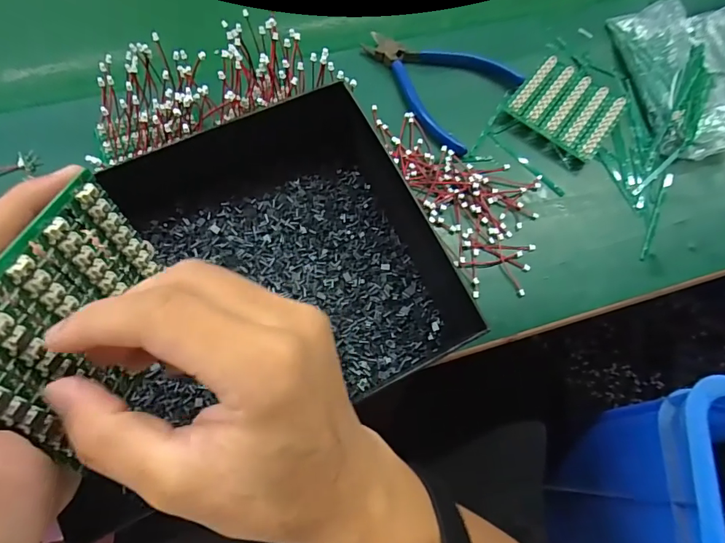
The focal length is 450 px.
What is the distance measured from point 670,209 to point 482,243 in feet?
0.554

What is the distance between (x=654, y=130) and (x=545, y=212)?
13.7cm

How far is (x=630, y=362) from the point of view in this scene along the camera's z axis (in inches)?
24.52

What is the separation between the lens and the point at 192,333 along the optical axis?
5.21 inches

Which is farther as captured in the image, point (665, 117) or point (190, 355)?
point (665, 117)

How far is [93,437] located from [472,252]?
28.6 centimetres

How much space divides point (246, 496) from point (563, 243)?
31.6 cm

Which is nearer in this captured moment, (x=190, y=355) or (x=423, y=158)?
(x=190, y=355)

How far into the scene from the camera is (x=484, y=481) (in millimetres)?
442

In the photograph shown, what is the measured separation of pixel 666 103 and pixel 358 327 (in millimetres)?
349

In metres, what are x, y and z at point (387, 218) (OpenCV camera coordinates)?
(0.018, -0.038, 0.322)

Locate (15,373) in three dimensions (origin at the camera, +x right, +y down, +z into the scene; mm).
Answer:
(-115, 34, 151)

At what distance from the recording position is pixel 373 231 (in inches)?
12.45

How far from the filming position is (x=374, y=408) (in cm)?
52.2

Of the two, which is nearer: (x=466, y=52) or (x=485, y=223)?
(x=485, y=223)

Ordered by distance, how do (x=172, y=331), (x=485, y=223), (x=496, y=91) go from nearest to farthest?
(x=172, y=331) → (x=485, y=223) → (x=496, y=91)

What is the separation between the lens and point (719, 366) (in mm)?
559

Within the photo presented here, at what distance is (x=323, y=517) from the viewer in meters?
0.154

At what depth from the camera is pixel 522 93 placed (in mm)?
407

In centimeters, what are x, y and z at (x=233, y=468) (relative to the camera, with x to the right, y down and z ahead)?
(-3.9, 6.0, 13.8)

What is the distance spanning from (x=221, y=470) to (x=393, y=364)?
0.554 ft

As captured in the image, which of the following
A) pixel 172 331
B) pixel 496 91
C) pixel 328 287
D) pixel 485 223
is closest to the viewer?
pixel 172 331

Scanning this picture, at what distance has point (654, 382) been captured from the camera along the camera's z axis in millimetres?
604
